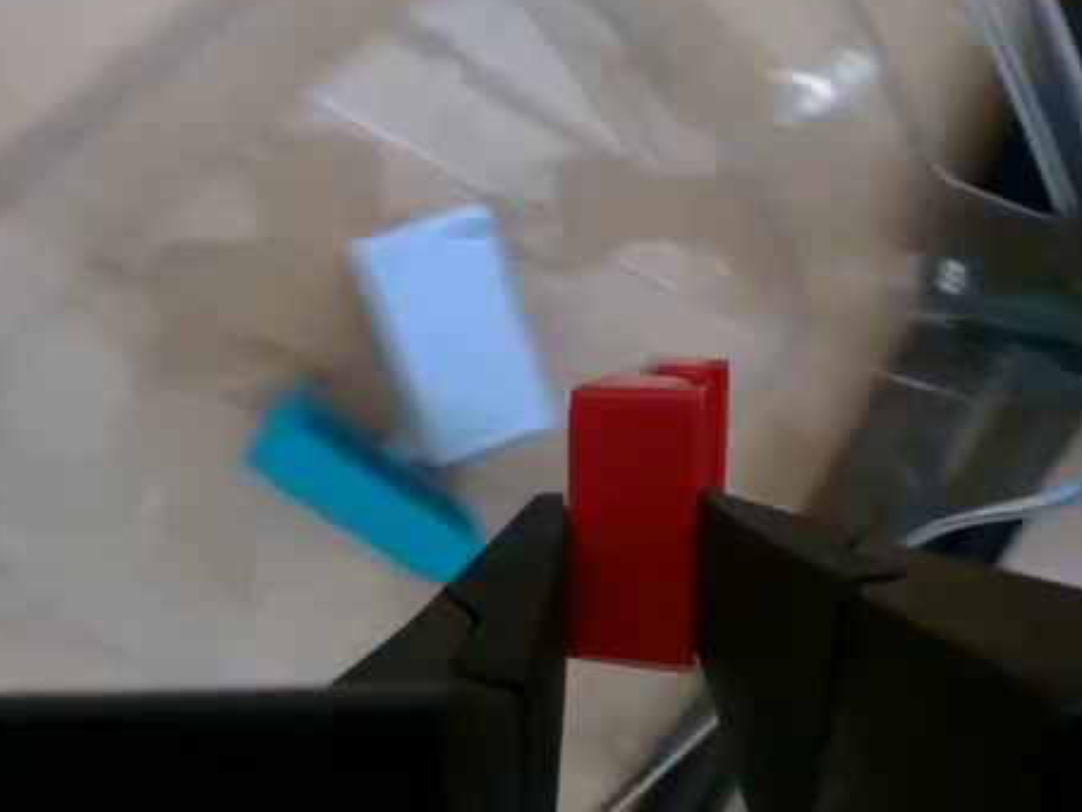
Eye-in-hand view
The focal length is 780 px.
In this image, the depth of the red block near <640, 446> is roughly 9 centimeters.
